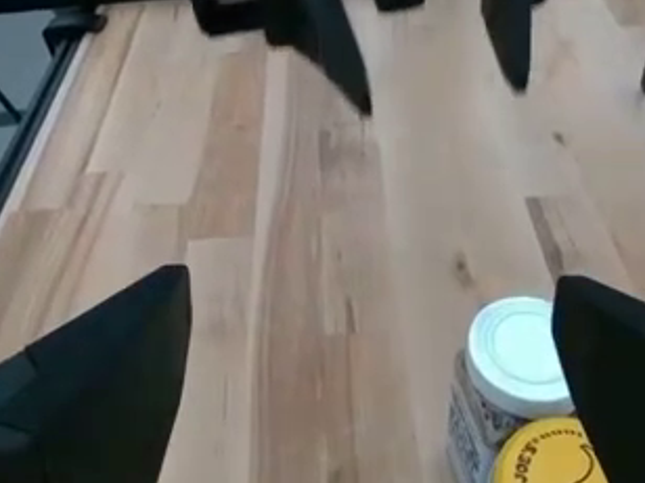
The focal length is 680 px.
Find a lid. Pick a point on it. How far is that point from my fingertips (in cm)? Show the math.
Where the fingertips would meet: pixel (377, 300), depth ≈ 10.9 cm
Lid: pixel (516, 377), depth ≈ 23.3 cm
Ahead = object depth − fingertip depth = 23.3 − 10.9 = 12.4 cm
Right of the fingertips ≈ 6.0 cm
Down from the fingertips ≈ 4.8 cm
Total distance = √(ahead² + right² + down²) = √(12.4² + 6.0² + 4.8²) = 14.6 cm
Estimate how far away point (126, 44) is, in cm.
64.3
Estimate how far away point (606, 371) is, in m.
0.090
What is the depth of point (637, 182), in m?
0.448
